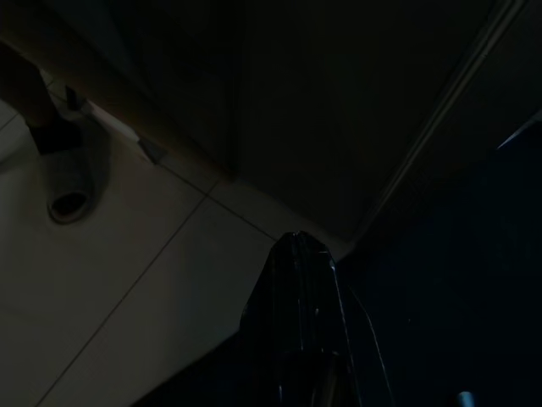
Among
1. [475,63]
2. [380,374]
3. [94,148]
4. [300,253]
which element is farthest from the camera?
[94,148]

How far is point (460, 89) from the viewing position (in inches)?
10.74

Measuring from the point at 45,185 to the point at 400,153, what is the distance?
2.553 feet

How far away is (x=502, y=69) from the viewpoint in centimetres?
24.1

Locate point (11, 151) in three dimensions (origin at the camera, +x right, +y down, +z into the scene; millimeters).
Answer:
(-679, -133, 875)

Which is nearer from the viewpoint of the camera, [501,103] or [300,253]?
[300,253]

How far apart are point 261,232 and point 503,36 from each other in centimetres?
61.9

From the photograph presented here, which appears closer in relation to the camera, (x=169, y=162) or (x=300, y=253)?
(x=300, y=253)

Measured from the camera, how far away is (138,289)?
0.743m

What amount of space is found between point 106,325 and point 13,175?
0.465 meters

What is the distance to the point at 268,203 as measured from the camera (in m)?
0.810

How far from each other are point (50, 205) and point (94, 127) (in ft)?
0.808

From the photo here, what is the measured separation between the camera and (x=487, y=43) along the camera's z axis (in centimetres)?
23.1

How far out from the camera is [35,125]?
2.669ft

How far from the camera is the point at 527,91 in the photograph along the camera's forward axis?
0.243m

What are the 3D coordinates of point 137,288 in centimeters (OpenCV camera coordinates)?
(-29.9, 18.6, 74.4)

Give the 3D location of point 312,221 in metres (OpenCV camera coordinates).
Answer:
(0.084, 0.042, 0.782)

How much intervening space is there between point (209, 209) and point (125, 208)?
20.2cm

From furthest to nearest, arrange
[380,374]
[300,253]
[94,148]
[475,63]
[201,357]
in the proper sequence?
[94,148]
[201,357]
[475,63]
[300,253]
[380,374]

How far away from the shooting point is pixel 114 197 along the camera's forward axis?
0.828 m

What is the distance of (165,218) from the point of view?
80.4 cm

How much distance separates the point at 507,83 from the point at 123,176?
0.809 m

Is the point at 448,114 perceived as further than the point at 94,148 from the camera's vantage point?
No
